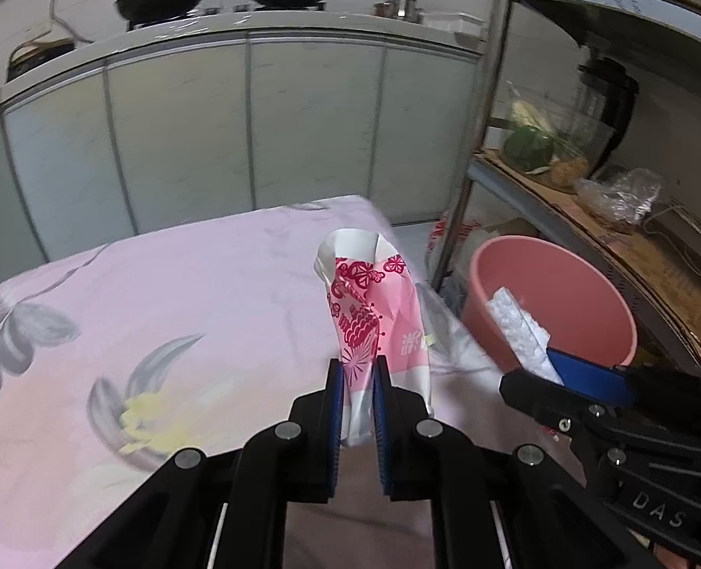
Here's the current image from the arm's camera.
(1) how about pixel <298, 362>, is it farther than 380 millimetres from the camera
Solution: no
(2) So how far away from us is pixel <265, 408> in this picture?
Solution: 212 millimetres
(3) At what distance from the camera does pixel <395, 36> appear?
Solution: 761 millimetres
